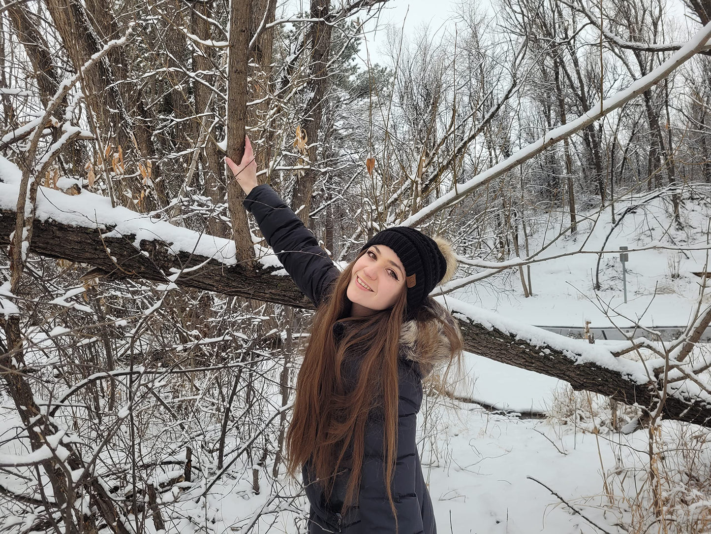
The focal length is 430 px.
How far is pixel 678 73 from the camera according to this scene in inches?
501

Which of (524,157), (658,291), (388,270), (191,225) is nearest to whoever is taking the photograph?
(388,270)

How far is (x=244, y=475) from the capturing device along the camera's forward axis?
354 centimetres

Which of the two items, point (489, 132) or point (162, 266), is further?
point (489, 132)

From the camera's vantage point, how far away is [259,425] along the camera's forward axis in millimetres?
3055

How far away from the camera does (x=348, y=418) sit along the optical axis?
5.08ft

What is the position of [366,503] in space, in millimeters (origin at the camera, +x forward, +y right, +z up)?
(1503, 40, -829)

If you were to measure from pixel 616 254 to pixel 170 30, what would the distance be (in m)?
16.5

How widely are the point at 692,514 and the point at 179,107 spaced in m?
6.13

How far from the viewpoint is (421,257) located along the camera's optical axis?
1.64m

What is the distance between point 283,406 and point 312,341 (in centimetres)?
142

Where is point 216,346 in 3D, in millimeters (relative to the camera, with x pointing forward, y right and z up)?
(3072, -1000, -570)

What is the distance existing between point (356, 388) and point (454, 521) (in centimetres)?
205

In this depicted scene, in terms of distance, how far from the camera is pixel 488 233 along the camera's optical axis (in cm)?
928

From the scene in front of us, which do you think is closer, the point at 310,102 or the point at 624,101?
the point at 624,101

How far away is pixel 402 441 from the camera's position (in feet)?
5.12

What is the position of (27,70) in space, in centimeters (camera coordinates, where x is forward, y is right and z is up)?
(205, -158, 94)

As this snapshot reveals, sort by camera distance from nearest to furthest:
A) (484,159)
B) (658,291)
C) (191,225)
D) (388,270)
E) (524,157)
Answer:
(388,270)
(524,157)
(484,159)
(191,225)
(658,291)

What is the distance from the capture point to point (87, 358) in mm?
3029

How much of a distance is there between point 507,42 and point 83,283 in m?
3.56

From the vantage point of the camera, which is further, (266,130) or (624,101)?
(266,130)

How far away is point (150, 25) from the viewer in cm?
479

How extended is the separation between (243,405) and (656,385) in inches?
118
